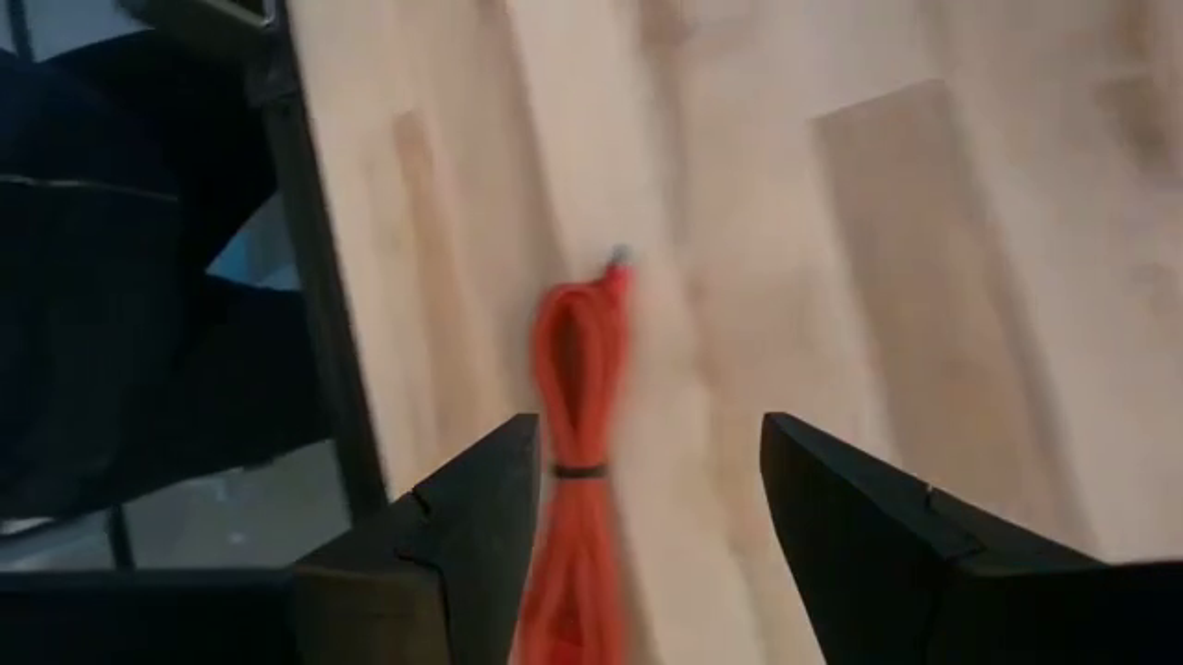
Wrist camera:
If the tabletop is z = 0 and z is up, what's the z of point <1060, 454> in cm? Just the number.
0.0
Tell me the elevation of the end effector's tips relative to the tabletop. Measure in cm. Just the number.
8.9
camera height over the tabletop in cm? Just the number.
19.5
